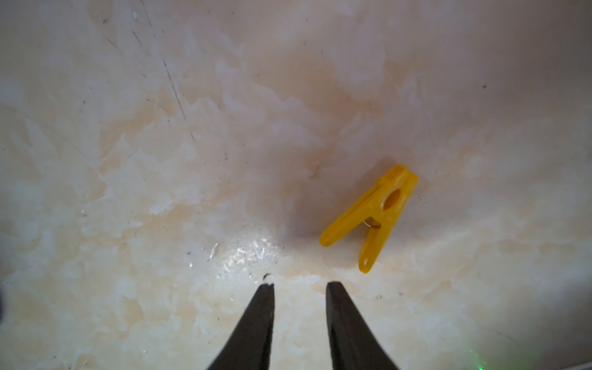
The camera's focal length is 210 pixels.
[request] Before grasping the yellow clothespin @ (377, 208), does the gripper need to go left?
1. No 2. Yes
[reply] 1.
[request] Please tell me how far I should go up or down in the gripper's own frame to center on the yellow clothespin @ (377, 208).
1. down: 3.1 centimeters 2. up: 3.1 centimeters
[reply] 2.
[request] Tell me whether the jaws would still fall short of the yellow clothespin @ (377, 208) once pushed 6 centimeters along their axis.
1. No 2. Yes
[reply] 1.
